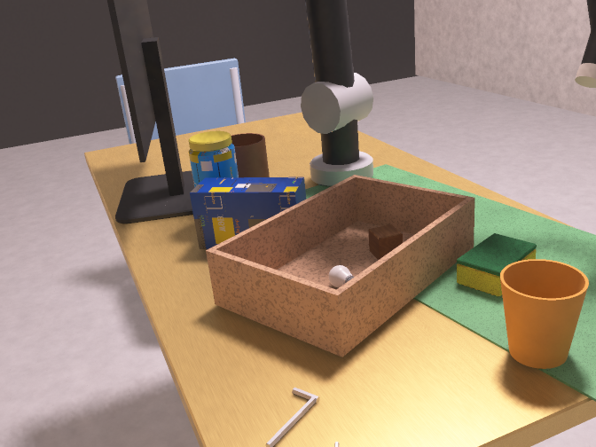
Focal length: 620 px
**Which is nearest the camera out of the monitor located at <145, 112> and the block located at <384, 240>?**
The block.

**So how far is the monitor located at <145, 112> from the cup located at <542, 318>? Round it.**
65 cm.

**Looking at this photo, would you say the cup located at <542, 318> is nearer to the camera than the bulb located at <340, 276>? Write 1 for yes and 0 for no.**
1

**Which one is less deep in the scene, the point at <313, 264> or the point at <201, 366>?**
The point at <201, 366>.

**Determine whether the point at <504, 285> is positioned farther from the camera than the point at <535, 224>. Write 1 for yes and 0 for no.**
0

**am i right that the point at <252, 277> is further from camera than the point at <348, 235>
Write 1 for yes and 0 for no.**
0

**What depth would a depth sensor at the camera report for the point at <229, 168>? Round it.**
97 cm.

